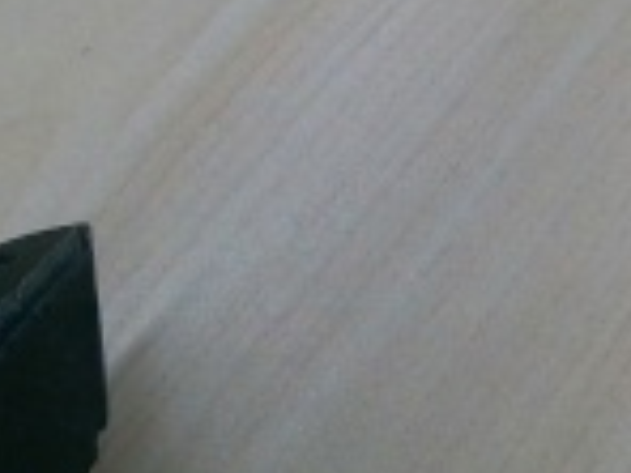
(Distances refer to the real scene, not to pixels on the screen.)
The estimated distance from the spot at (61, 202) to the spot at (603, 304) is 0.068 m.
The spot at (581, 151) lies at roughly 0.117 m from the camera.
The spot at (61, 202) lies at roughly 0.119 m from the camera.
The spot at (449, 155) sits 0.118 m from the camera.
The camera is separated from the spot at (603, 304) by 0.108 m.
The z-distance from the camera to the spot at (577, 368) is 0.105 m.
